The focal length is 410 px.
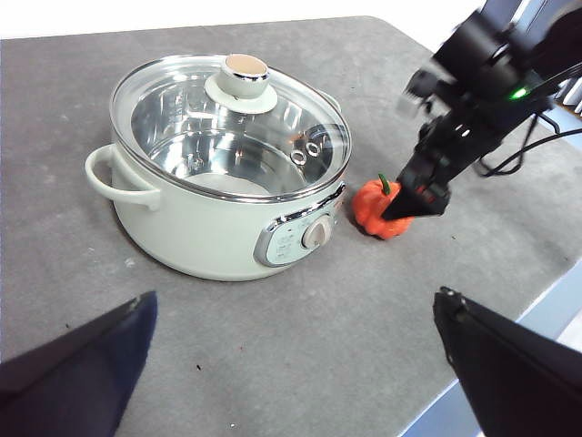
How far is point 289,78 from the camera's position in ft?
1.63

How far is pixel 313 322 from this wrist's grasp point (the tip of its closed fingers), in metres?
0.32

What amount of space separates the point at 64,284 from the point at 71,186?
0.14m

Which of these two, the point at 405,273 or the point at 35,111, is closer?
the point at 405,273

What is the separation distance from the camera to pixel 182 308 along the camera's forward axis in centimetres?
41.6

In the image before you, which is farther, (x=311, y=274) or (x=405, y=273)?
(x=405, y=273)

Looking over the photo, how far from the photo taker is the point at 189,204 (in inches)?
13.89

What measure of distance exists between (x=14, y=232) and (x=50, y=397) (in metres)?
0.43

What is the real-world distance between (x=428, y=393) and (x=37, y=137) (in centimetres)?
55.6

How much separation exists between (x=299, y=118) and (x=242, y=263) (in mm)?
192

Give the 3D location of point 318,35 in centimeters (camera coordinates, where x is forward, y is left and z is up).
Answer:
(100.2, -5.1, 44.5)

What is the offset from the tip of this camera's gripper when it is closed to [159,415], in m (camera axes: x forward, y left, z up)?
(0.212, 0.114, -0.136)

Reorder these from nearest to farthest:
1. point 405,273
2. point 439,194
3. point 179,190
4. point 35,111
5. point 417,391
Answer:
point 179,190 < point 417,391 < point 439,194 < point 405,273 < point 35,111

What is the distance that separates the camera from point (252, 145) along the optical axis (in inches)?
20.69

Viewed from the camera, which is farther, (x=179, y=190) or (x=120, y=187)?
(x=120, y=187)

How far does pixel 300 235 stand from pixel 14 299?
272mm

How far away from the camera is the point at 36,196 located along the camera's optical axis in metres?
0.47

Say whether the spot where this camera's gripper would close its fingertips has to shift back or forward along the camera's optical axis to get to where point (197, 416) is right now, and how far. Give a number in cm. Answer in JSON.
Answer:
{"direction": "forward", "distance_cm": 21.9}

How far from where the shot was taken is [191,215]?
14.18 inches

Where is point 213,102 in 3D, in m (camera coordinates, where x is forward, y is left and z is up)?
(0.380, 0.077, 0.107)

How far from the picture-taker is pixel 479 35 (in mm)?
370

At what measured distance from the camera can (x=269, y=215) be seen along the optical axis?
0.36 metres

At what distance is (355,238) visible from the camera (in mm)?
541

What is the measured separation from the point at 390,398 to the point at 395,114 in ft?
1.82

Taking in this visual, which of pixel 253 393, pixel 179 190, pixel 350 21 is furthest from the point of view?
pixel 350 21

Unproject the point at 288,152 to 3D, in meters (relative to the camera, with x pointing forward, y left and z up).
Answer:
(0.508, 0.011, 0.082)

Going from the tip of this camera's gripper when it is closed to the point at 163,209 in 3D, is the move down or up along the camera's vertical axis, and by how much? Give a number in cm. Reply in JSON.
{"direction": "up", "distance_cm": 3.5}
